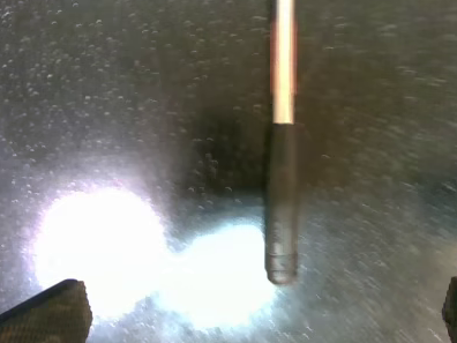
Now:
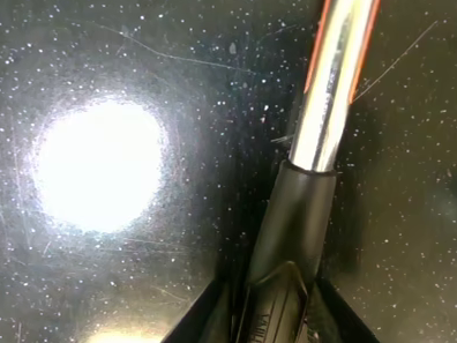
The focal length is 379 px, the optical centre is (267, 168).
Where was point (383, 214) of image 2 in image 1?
[326, 150]
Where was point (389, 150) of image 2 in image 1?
[320, 120]
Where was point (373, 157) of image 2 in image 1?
[314, 124]
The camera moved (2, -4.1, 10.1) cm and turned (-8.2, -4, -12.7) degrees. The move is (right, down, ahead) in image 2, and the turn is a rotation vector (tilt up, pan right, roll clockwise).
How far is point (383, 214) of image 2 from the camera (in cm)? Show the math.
Same point in image 1: (326, 150)
Lens distortion: small
With the camera's turn undone = (326, 150) rotated by (8.2, 4, 12.7) degrees = (363, 112)
Parallax in y = 112 − 214 = -102 px
Pixels from centre = 112 − 168 = -56 px
Depth = (focal length × move down − pixels from centre × move ahead) ÷ parallax = (379 × (-4.1) − (-56) × 10.1) ÷ (-102) = (-1553.9 − (-565.6)) ÷ (-102) = -988.3 ÷ (-102) = 9.7 cm
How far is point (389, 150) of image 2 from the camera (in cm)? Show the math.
Same point in image 1: (320, 120)
Lens distortion: small
With the camera's turn undone = (320, 120) rotated by (8.2, 4, 12.7) degrees = (365, 79)
Parallax in y = 79 − 150 = -71 px
Pixels from centre = 79 − 168 = -89 px
Depth = (focal length × move down − pixels from centre × move ahead) ÷ parallax = (379 × (-4.1) − (-89) × 10.1) ÷ (-71) = (-1553.9 − (-898.9)) ÷ (-71) = -655 ÷ (-71) = 9.2 cm
